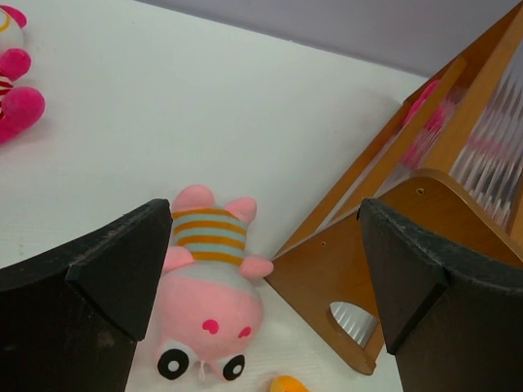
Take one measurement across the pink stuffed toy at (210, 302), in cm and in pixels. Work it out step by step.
True size ≈ 17.8 cm
Endpoints: (200, 369), (227, 203)
Apparent size = √((227 - 200)² + (369 - 203)²) = 168 px
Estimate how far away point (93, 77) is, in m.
0.51
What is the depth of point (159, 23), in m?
0.60
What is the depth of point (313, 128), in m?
0.65
